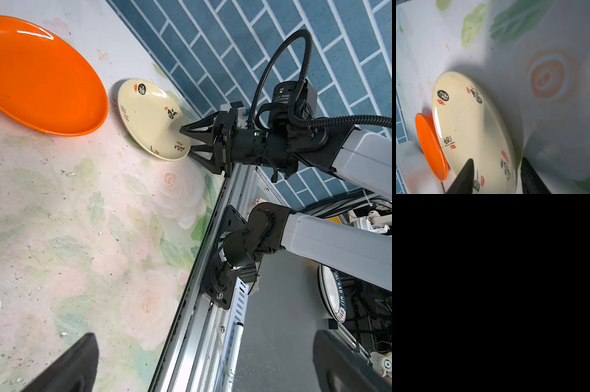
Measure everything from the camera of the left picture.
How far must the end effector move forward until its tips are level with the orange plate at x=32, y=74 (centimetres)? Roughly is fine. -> 27
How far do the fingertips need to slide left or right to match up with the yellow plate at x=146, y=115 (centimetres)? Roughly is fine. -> 10 left
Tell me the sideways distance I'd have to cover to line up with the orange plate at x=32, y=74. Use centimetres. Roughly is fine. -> 22 left
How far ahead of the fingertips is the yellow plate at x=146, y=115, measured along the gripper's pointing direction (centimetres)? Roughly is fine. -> 38
